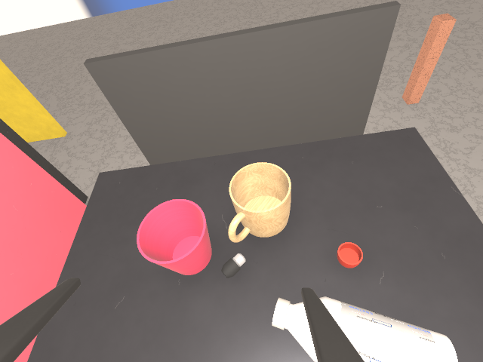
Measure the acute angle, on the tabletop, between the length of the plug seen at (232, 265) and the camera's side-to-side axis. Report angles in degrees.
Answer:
43
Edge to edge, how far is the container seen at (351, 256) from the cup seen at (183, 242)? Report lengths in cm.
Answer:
17.0
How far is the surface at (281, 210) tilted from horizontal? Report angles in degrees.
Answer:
89
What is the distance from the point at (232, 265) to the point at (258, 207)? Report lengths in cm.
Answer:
10.4
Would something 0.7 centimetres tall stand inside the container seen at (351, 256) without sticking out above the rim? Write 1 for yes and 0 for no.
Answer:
1
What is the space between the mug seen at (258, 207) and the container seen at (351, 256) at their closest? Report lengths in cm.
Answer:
7.7
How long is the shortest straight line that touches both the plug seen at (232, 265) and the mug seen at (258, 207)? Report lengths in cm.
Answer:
1.5
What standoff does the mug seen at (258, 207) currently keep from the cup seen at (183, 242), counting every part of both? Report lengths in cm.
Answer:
2.6
